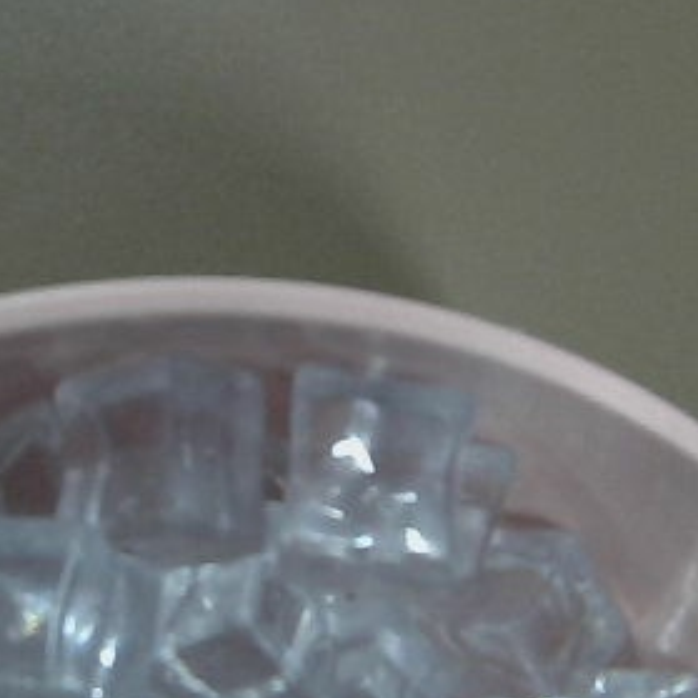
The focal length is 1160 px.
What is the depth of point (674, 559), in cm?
15.1
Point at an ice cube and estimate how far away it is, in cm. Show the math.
Pixel: (161, 431)
Opposite edges: (66, 459), (261, 459)
Size in pixels = 261 - 66 = 195 px
Actual size ~ 2.5 cm
Depth = focal length * actual size / size in pixels = 1160 * 2.5 / 195 = 14.9 cm
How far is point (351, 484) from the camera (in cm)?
14.4
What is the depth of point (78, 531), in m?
0.137
